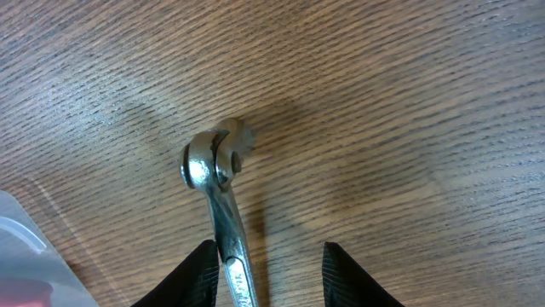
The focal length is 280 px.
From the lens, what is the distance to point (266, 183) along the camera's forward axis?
0.357 ft

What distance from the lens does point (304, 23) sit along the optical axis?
0.297 ft

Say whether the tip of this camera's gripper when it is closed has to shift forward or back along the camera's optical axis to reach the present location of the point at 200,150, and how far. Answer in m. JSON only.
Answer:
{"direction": "back", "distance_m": 0.017}

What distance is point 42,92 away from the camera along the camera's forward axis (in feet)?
0.35

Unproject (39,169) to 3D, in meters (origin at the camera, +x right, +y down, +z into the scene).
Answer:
(-0.100, 0.007, 0.119)

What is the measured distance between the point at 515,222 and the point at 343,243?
0.06 m

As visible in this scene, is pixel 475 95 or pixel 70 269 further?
pixel 70 269

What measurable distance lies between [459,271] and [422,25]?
0.10 m

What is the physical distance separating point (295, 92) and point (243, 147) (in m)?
0.03

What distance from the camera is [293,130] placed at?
0.10 m

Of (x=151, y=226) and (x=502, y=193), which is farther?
(x=151, y=226)

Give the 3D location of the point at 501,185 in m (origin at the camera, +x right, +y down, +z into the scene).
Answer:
(0.084, 0.012, 0.099)

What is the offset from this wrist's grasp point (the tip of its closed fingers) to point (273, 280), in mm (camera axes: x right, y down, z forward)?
(2, 22, 27)

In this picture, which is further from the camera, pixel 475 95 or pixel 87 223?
pixel 87 223

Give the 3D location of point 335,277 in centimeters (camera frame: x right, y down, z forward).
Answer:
(1.8, 3.4, 7.5)

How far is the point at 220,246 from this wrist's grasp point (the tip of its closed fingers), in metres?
0.02

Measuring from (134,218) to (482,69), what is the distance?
144mm

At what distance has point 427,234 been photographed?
0.11 meters

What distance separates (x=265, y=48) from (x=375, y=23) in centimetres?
3.6

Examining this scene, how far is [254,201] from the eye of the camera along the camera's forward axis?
0.11 meters

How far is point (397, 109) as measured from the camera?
95 millimetres

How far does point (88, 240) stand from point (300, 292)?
3.96 inches

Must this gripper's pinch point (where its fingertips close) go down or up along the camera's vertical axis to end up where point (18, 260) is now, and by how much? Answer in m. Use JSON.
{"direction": "down", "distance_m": 0.018}

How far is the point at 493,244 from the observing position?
10.6 centimetres

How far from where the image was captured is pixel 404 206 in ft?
0.34
